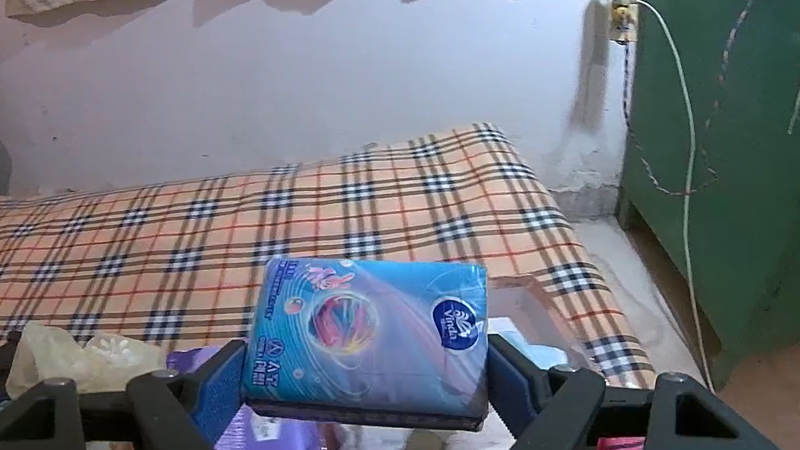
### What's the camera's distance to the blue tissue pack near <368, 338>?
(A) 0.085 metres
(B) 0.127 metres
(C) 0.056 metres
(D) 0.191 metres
B

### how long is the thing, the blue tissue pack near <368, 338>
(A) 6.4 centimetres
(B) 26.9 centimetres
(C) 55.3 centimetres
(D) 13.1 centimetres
A

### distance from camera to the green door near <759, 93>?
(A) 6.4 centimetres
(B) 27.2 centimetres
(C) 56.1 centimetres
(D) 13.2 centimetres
C

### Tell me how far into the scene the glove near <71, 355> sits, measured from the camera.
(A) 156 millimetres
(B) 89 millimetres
A

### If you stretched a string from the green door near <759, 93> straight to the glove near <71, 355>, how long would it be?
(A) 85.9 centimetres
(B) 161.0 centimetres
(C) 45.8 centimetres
A

